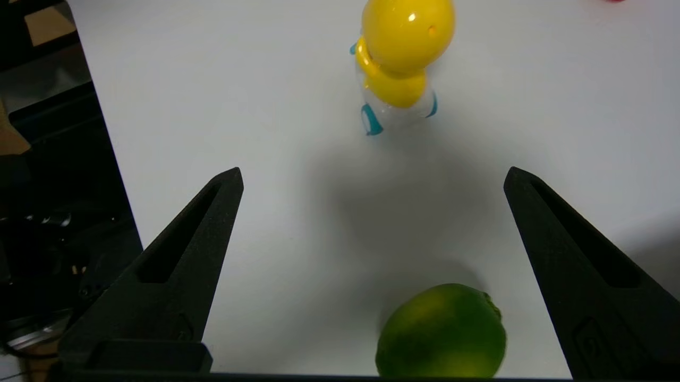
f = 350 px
Q: how far away is the surface at [335, 344] from the camera in this shot
No need to be exact.
A: Around 26 centimeters.
Q: Locate the lime with one point. Answer n/a if you can't see it.
A: [442, 331]
